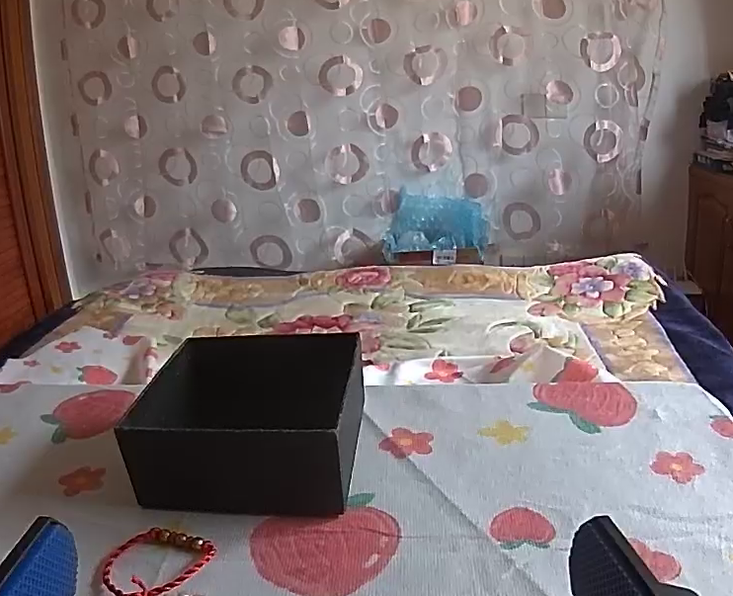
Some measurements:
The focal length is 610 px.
- Depth estimate for the point at <728, 83>, please. In feet, please.
- 5.8 feet
- What is the depth value of the point at <504, 212>? In feet, please.
- 7.2 feet
- Tell which is farther away: the point at <676, 110> or the point at <599, 438>.
- the point at <676, 110>
- How much farther than the point at <76, 353> is the point at <301, 177> from the camera? In feet, please.
- 3.6 feet
- Looking at this photo, what's the depth of the point at <325, 169>? In feet, please.
- 7.2 feet
- Using depth, how far is the point at <504, 212> from the point at <301, 177>? In feet, please.
- 2.5 feet
- How far does the point at <728, 83> sit from the point at <76, 353>? In feet, please.
- 7.1 feet
